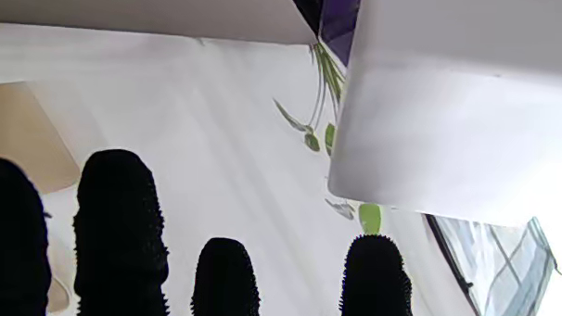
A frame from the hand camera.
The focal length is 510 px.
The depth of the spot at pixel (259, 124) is 75 centimetres.
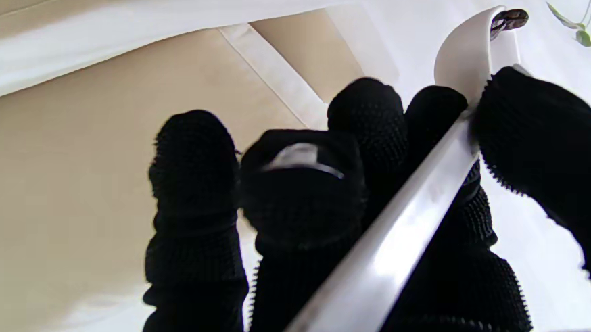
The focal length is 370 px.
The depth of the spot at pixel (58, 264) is 32 centimetres.
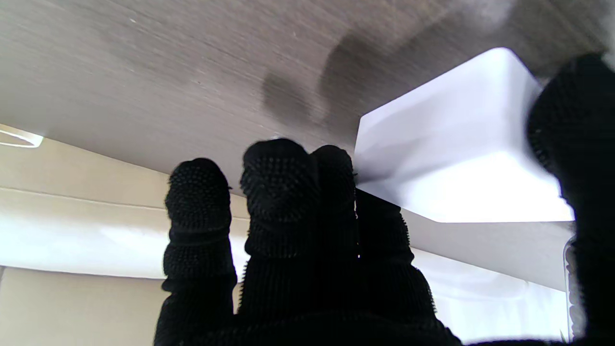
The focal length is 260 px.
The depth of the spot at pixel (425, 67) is 7 centimetres.
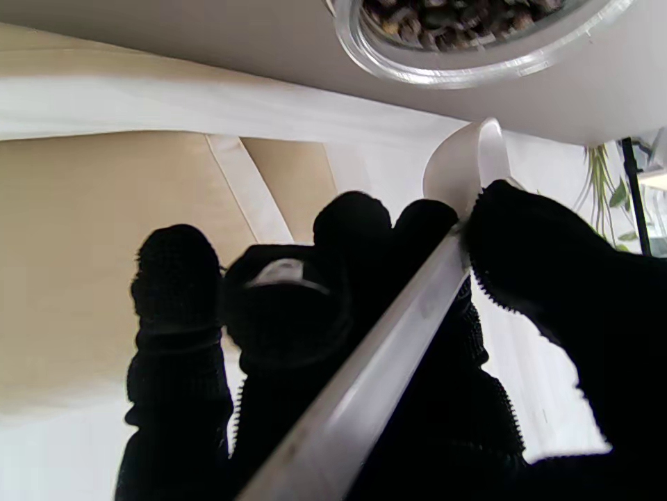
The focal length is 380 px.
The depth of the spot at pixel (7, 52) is 29 centimetres.
